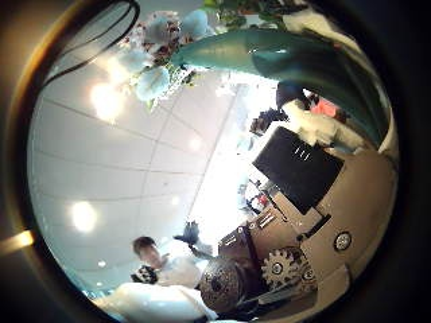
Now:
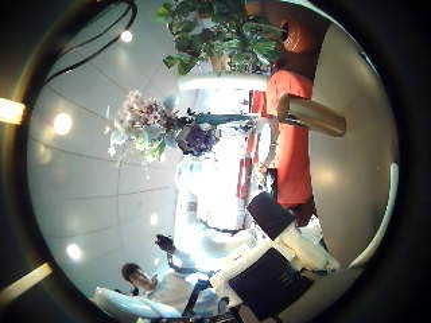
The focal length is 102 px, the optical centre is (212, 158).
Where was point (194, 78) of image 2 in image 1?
[238, 72]
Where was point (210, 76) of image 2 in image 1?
[255, 71]
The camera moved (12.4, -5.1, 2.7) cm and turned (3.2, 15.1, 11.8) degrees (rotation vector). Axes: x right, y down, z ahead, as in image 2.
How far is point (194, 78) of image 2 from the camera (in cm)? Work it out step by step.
Same point in image 1: (238, 72)
Lens distortion: too large to triangulate
Depth ≈ 260.3 cm
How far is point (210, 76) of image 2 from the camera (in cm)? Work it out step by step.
Same point in image 1: (255, 71)
Lens distortion: too large to triangulate
Depth ≈ 245.1 cm
